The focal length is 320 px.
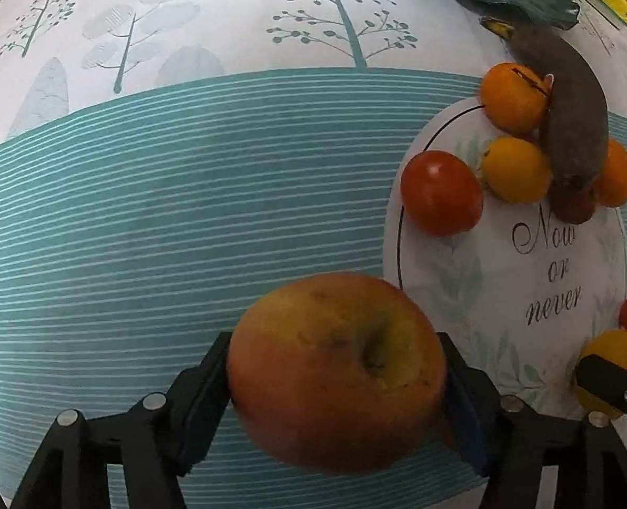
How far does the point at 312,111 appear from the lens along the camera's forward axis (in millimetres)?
138

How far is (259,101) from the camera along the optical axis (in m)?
0.136

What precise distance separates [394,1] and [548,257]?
182mm

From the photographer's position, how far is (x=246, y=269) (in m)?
0.128

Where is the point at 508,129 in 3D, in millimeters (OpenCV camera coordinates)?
(104, -68, 141)

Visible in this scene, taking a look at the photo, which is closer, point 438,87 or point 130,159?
point 130,159

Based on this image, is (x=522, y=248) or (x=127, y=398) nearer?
(x=127, y=398)

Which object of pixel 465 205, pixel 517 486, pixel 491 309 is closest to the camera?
pixel 517 486

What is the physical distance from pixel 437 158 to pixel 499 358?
10.1cm

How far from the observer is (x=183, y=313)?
0.123 m

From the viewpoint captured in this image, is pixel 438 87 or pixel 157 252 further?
pixel 438 87

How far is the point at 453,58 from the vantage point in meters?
0.152

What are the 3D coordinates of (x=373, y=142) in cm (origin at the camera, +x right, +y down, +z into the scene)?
(2.7, -5.1, 14.0)

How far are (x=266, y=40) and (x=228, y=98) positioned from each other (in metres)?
0.041

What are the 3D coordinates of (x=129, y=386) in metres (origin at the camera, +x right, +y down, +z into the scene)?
(-0.081, 0.057, 0.117)

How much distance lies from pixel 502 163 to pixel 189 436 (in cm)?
15.5

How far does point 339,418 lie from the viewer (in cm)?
7.1

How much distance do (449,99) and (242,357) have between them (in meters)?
0.158

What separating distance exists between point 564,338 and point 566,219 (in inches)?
2.72

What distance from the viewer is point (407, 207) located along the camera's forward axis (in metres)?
0.124

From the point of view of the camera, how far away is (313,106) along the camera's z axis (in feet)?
0.455

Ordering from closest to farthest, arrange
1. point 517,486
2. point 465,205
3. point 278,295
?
point 517,486
point 278,295
point 465,205

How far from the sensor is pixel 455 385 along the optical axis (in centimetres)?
8.3
